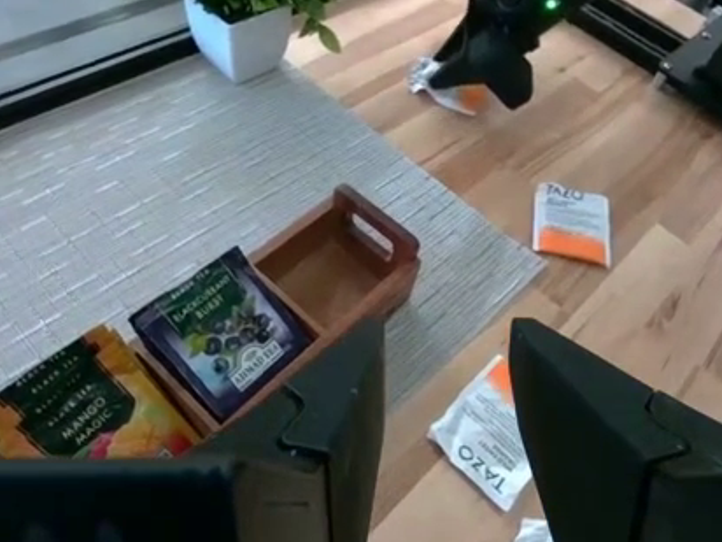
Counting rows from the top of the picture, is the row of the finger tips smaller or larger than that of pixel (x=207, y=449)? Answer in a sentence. The row number is smaller for the finger tips.
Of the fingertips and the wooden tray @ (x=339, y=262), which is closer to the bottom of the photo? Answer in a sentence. The fingertips are nearer the bottom of the photo than the wooden tray @ (x=339, y=262).
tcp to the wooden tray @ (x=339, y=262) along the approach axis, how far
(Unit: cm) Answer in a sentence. Moving straight along its axis, the tool tip reaches the level of the wooden tray @ (x=339, y=262) after 28.3 cm.
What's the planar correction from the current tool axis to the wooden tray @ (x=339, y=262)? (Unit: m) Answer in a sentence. The in-plane displacement from the gripper axis to the wooden tray @ (x=339, y=262) amounts to 0.060 m left and 0.094 m down.
